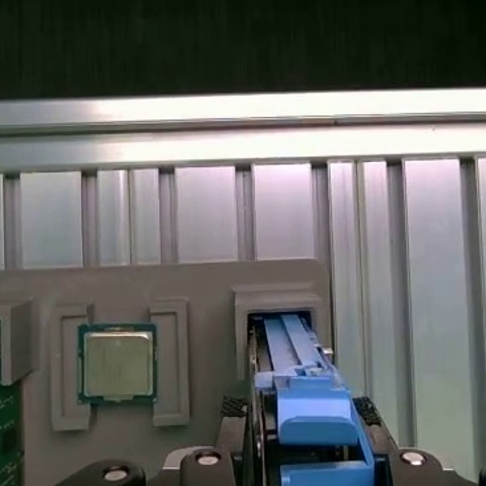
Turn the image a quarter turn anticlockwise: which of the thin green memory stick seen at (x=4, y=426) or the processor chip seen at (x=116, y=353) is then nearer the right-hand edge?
the thin green memory stick
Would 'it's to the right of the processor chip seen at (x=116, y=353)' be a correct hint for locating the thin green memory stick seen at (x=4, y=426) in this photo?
no
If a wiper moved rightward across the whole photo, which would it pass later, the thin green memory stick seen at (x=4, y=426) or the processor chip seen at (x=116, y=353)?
the processor chip
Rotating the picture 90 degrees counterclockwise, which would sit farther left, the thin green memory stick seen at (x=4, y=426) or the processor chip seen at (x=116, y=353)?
the processor chip
